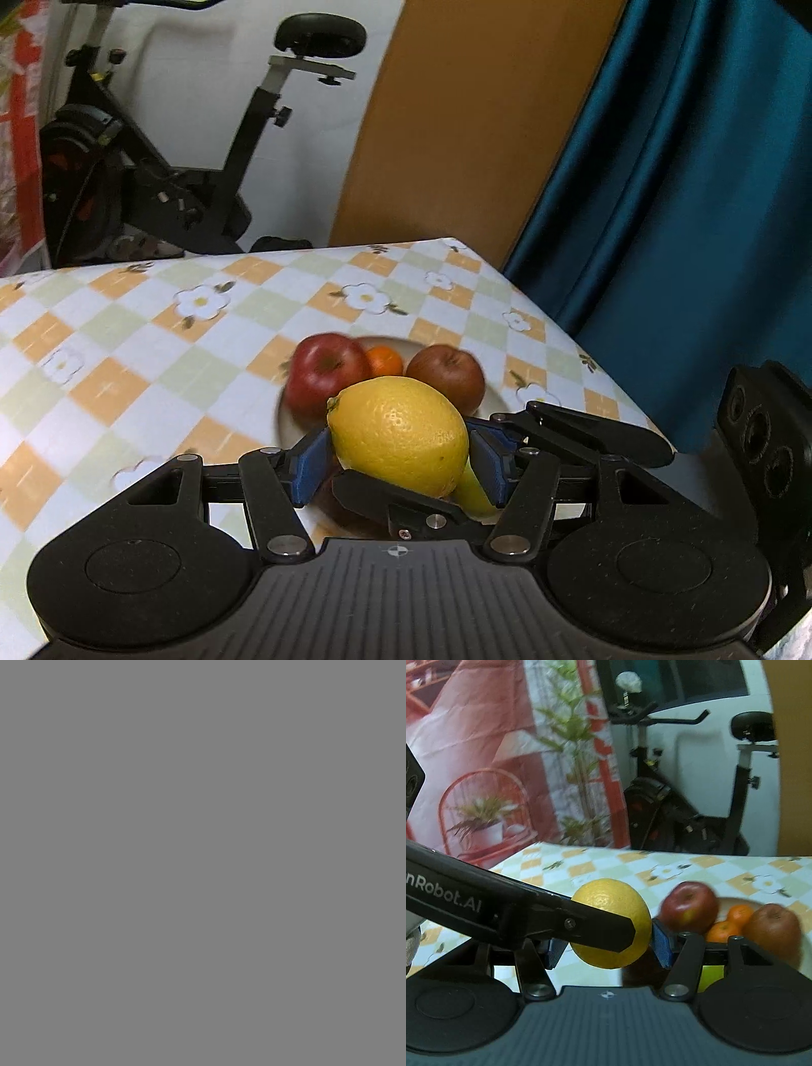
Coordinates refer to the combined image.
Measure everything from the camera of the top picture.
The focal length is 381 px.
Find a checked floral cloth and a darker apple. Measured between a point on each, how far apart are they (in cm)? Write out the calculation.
Checked floral cloth: at (152, 344), depth ≈ 27.6 cm
Darker apple: at (447, 375), depth ≈ 27.9 cm
Gap across the image ≈ 24.8 cm
Depth gap = 27.9 - 27.6 = 0.3 cm
Total distance = sqrt(gap across the image^2 + depth gap^2) = sqrt(24.8^2 + 0.3^2) = 24.8 cm
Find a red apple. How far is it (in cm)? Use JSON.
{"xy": [326, 370], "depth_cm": 24.3}
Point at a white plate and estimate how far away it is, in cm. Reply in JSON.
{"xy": [494, 401], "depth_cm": 32.2}
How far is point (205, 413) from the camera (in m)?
0.25
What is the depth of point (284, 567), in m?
0.06
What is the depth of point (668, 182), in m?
0.39
